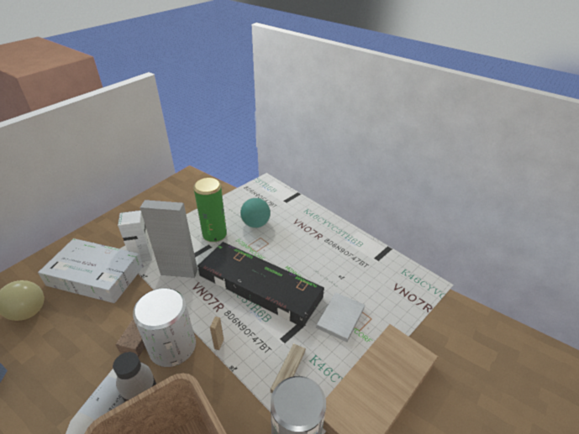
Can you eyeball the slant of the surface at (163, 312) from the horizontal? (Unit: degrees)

0°

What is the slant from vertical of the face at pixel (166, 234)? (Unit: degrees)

0°

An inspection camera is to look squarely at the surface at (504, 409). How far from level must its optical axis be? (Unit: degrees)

90°

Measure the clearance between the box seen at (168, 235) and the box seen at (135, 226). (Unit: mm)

34 millimeters

